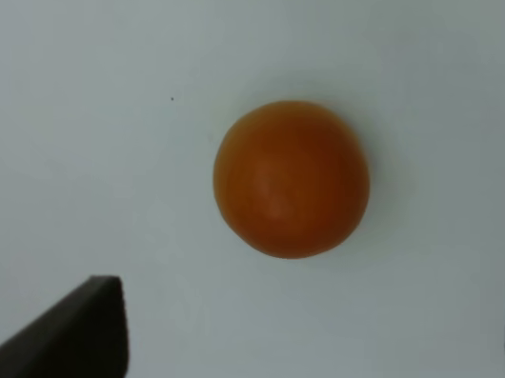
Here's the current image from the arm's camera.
Q1. Does the smooth orange-red fruit measure wider than 4 cm across? Format: JSON
A1. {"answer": true}

Q2. Work out how far the smooth orange-red fruit is from the camera's viewpoint. (in cm) Format: JSON
A2. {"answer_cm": 22.4}

